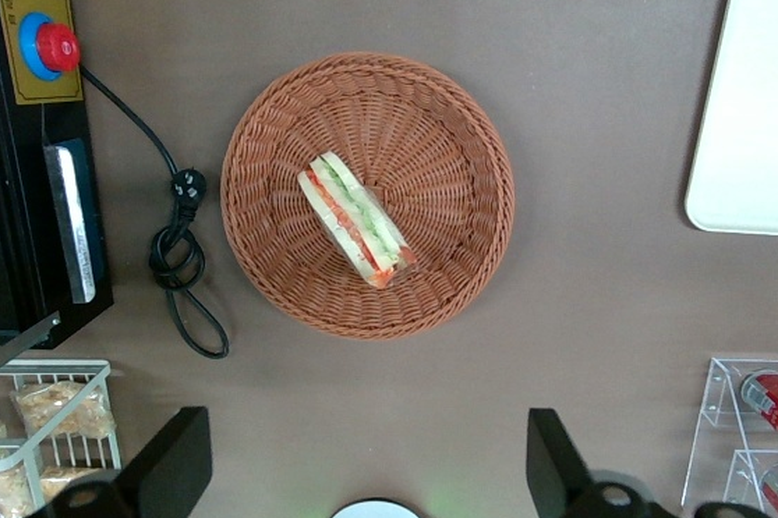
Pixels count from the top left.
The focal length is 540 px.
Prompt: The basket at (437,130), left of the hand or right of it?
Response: Right

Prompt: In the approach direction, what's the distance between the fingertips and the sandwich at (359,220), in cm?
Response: 34.6 cm

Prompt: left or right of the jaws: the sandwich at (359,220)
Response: Left

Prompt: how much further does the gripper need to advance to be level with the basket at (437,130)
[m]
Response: 0.413 m

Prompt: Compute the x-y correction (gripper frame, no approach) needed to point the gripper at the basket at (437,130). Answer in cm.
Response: Right 3.8 cm, up 10.1 cm

